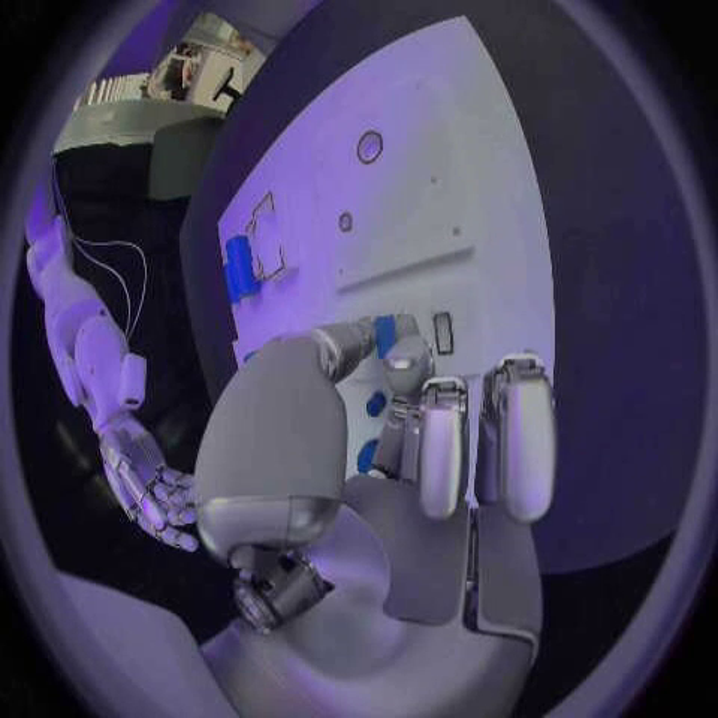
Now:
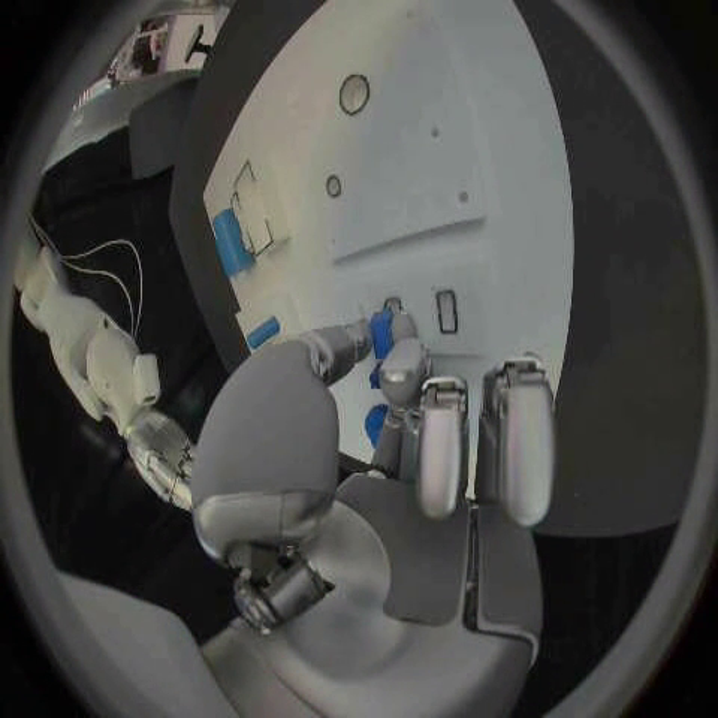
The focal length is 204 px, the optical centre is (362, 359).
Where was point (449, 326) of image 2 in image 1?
[445, 347]
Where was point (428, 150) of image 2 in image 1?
[428, 193]
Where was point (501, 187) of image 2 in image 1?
[487, 222]
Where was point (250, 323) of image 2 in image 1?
[246, 350]
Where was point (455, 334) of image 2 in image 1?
[451, 355]
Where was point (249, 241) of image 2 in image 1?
[259, 267]
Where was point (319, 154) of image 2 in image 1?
[335, 194]
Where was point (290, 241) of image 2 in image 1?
[299, 270]
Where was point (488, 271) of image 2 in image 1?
[479, 294]
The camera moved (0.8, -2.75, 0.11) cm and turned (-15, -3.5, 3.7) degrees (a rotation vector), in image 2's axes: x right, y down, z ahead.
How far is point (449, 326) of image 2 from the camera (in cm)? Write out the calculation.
Match in image 1: (445, 347)
Lens distortion: small
With the camera's turn undone = (445, 347) rotated by (15, 3.5, -3.7) degrees = (462, 284)
Shift in y = 284 − 326 = -42 px
Pixels from centre = 284 − 359 = -75 px
Depth = (focal length × move down − pixels from centre × move ahead) ÷ shift = (204 × (-2.75) − (-75) × 0.11) ÷ (-42) = (-561 − (-8.25)) ÷ (-42) = -552.75 ÷ (-42) = 13.2 cm
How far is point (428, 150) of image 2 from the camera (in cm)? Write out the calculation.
Match in image 1: (428, 193)
Lens distortion: too large to triangulate
Estimated depth ≈ 8.3 cm
